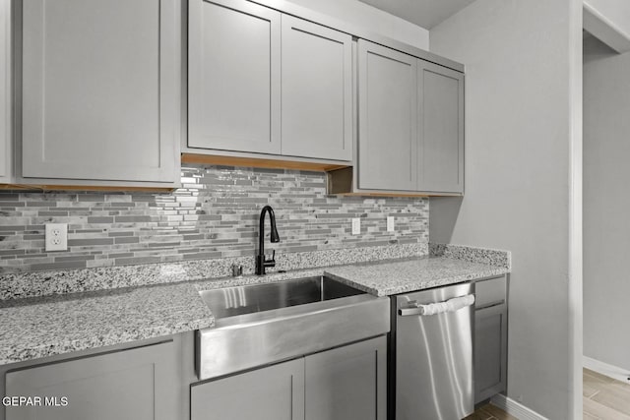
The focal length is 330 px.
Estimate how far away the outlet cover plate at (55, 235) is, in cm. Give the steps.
Endpoints: (56, 223), (56, 251)
Actual size ≈ 12.4 cm
Apparent size = 251 − 223 = 28 px
Distance = focal length × actual size ÷ apparent size = 330 × 12.4 ÷ 28 = 146.1 cm
